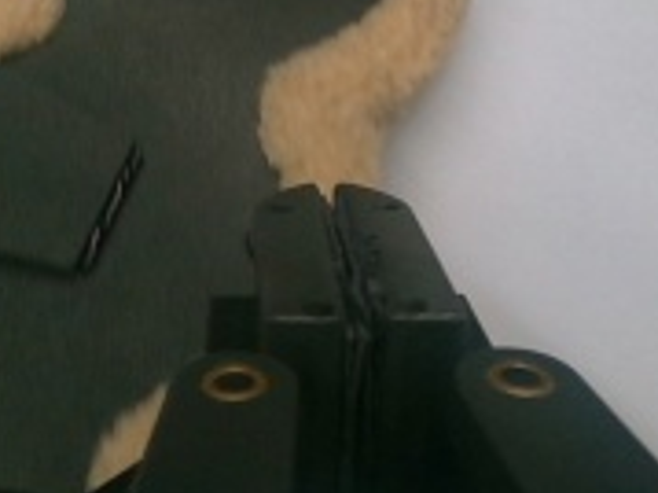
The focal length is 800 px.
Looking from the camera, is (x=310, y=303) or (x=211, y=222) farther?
(x=211, y=222)

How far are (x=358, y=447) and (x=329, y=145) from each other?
0.375 ft

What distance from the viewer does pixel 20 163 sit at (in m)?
0.178

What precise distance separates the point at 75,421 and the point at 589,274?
0.135m

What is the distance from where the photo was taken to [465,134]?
8.91 inches

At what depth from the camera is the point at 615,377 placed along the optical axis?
210 millimetres

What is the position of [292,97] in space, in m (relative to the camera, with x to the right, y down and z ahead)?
(-0.009, -0.036, 0.189)

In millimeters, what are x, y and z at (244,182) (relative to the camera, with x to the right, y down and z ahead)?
(-20, -15, 183)

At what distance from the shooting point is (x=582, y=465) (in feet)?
0.202

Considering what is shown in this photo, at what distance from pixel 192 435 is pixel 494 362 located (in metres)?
0.029

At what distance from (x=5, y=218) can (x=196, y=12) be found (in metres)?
0.069

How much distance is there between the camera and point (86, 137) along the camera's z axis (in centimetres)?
18.0

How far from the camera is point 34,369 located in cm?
16.8

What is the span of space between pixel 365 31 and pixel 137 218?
74 millimetres

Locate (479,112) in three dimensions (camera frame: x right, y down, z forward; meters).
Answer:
(0.042, -0.038, 0.229)

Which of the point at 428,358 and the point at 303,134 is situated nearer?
the point at 428,358

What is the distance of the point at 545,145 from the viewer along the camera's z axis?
228mm

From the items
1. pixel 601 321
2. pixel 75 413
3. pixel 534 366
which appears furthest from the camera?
pixel 601 321

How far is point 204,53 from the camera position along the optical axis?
191 mm

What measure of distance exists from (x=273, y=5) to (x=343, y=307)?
0.437 feet

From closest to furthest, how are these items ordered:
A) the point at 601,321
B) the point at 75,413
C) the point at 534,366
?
the point at 534,366, the point at 75,413, the point at 601,321

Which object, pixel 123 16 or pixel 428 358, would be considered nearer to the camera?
pixel 428 358

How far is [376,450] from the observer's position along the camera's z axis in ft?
0.267
